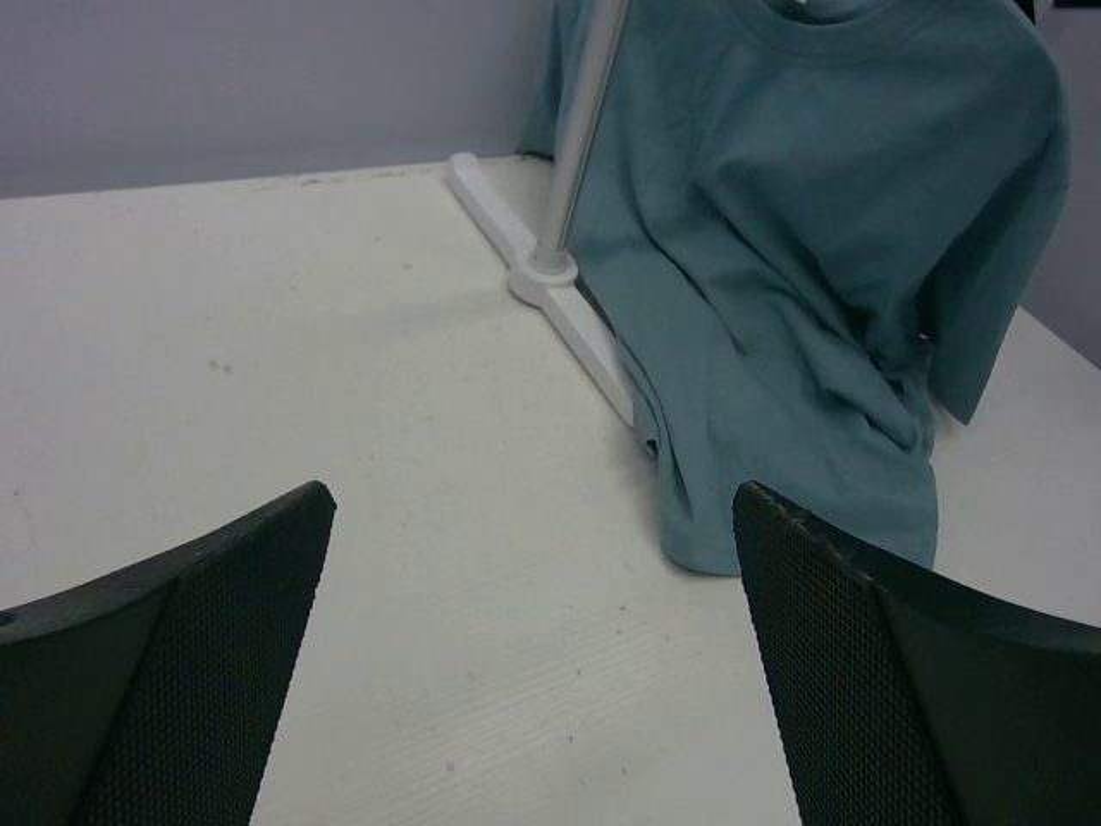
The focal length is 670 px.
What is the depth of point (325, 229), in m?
0.601
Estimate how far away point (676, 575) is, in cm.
43.8
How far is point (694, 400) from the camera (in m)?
0.485
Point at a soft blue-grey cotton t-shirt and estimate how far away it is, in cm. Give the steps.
Position in the image: (819, 205)
Edge pixels: (587, 287), (1024, 287)
Apparent size = 1024 - 587 = 437 px
True size: about 33.4 cm
Depth = focal length * true size / apparent size = 670 * 33.4 / 437 = 51.2 cm
